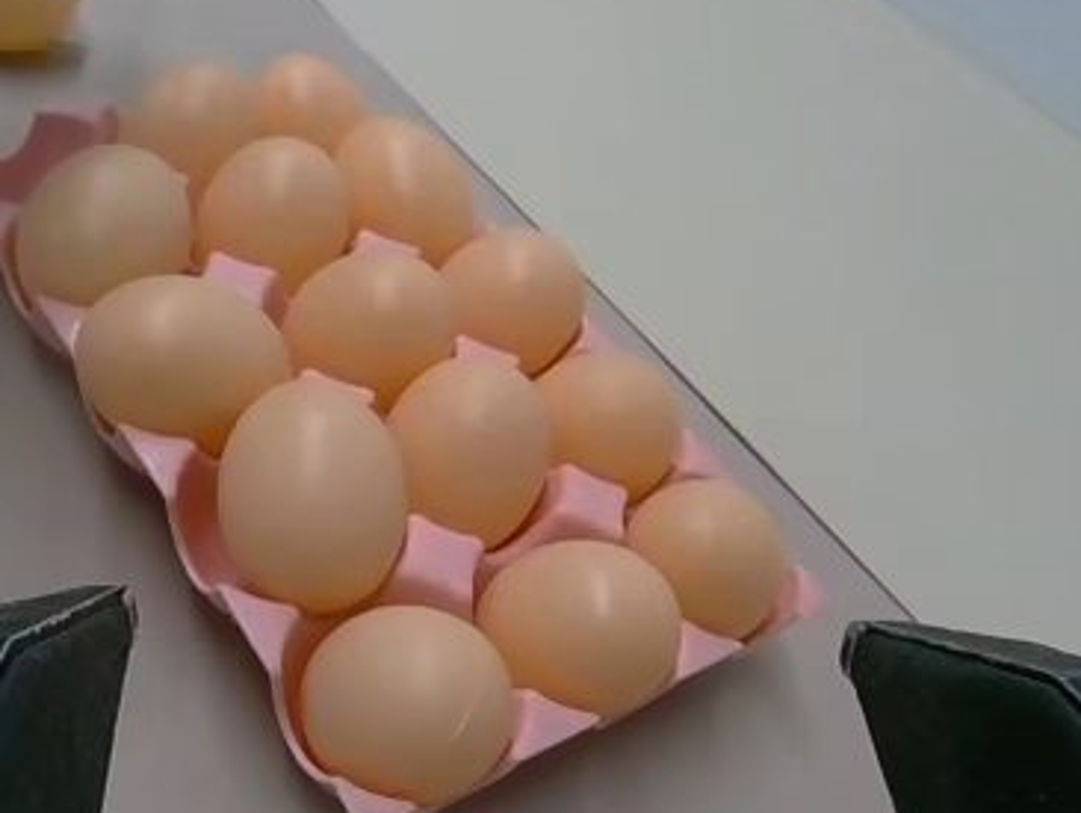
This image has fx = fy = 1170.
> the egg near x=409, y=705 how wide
1.6 inches
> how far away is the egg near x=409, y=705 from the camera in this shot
8.5 inches
